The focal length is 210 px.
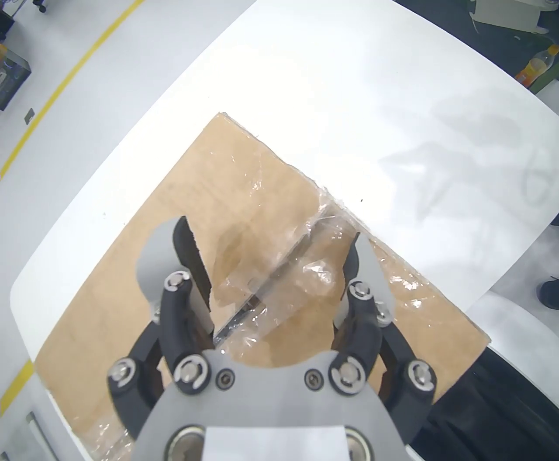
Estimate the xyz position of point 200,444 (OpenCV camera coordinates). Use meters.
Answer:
(-0.018, 0.052, 0.048)

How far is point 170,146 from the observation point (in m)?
0.37

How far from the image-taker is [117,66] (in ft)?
4.23

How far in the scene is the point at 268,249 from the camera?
144mm

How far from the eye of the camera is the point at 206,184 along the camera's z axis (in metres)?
0.16

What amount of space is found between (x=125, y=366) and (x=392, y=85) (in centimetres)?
42.6

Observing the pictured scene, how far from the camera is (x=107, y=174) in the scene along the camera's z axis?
39.9 cm

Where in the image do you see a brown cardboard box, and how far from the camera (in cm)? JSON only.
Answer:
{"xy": [144, 227], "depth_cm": 16.9}

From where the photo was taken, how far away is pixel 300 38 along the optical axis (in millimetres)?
341

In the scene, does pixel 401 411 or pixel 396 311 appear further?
pixel 396 311

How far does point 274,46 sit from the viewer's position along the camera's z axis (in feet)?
1.14

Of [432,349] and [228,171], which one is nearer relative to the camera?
[432,349]

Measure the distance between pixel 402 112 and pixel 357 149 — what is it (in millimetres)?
85

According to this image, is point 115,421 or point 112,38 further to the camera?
point 112,38

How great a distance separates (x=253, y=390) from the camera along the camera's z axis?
56 mm

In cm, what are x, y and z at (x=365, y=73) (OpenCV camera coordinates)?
(14.6, -24.8, 31.2)

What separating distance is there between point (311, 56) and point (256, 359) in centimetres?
43.3

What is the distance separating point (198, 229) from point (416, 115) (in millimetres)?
341
